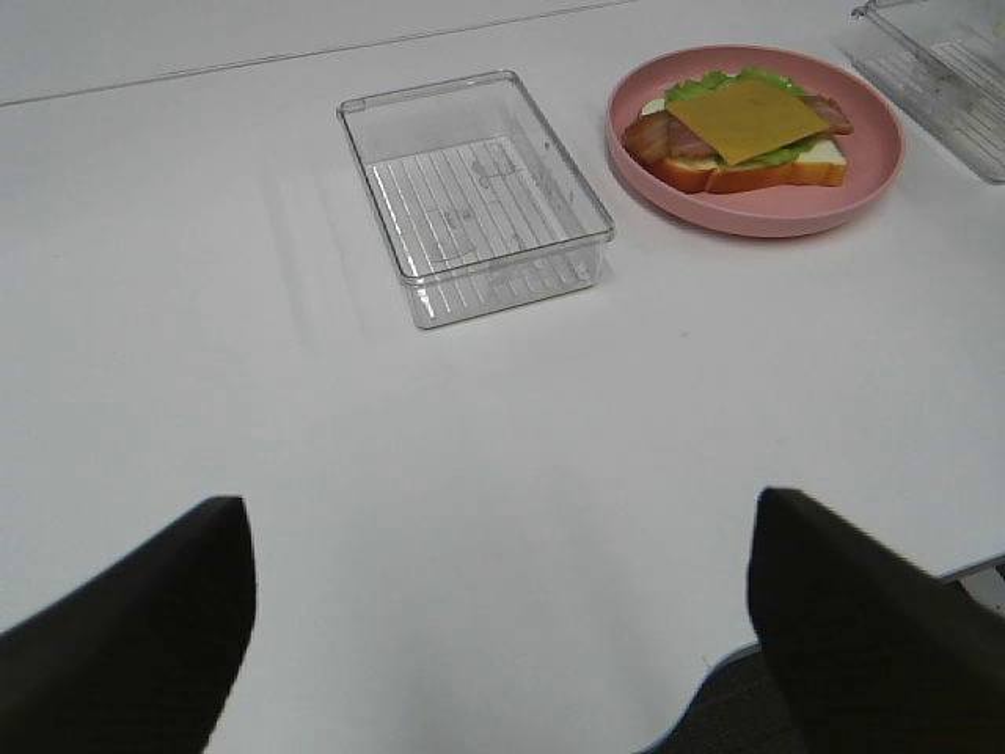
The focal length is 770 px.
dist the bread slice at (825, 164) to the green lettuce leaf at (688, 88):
12 cm
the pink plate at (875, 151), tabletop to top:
3 cm
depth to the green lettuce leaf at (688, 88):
60 cm
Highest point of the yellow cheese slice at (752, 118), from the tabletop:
4 cm
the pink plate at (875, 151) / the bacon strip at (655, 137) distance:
16 cm
